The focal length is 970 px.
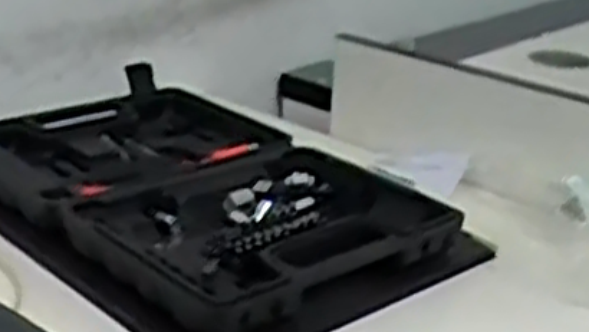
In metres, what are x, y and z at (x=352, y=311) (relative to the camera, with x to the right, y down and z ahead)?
(0.035, 0.088, 0.586)

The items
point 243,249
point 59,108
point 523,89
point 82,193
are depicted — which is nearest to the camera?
point 243,249

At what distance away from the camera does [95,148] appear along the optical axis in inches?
30.03

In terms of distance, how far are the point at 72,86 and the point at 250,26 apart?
285mm

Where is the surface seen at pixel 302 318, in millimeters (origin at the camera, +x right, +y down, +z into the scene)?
(5, 87, 555)

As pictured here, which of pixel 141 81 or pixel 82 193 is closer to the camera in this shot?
pixel 82 193

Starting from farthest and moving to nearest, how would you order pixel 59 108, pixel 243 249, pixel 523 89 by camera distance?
pixel 59 108 → pixel 523 89 → pixel 243 249

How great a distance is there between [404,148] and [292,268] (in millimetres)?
319

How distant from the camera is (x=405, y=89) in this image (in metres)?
0.830

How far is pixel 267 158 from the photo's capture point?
0.737 m

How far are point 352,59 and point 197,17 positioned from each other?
0.188 meters

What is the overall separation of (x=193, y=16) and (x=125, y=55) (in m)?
0.116

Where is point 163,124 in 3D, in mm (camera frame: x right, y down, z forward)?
(-109, -35, 813)

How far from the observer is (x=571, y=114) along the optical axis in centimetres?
72.4

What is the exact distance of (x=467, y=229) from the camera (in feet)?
2.257

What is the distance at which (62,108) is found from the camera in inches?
33.46

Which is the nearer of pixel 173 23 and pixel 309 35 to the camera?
pixel 173 23

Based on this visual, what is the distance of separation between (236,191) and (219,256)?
4.26 inches

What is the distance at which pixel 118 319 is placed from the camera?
1.852 ft

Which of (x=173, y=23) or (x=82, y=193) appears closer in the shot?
(x=82, y=193)

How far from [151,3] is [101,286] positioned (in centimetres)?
38.9

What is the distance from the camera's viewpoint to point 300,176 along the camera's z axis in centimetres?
71.9

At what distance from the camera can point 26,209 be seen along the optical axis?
2.128 ft
